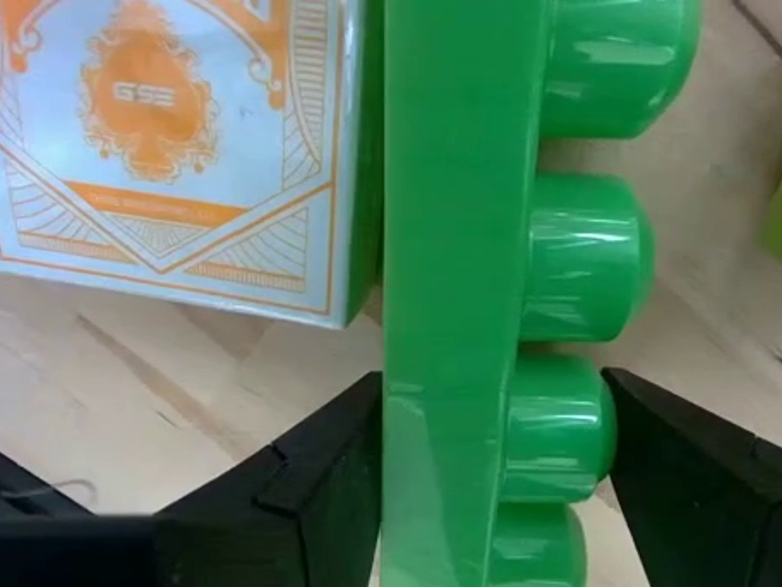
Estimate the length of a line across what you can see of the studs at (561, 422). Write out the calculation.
Physical size ≈ 2.3 cm
Opposite edges: (554, 502), (568, 355)
Size in the image = √((568 - 554)² + (502 - 355)²) = 148 px
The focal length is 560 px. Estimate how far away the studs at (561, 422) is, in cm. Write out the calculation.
Depth = focal length × physical size / size in the image = 560 × 2.3 / 148 = 8.7 cm
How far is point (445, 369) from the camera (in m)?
0.075
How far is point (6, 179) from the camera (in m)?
0.085
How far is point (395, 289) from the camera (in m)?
0.071
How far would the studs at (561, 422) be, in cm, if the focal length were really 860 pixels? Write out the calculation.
Depth = focal length × physical size / size in the image = 860 × 2.3 / 148 = 13.4 cm
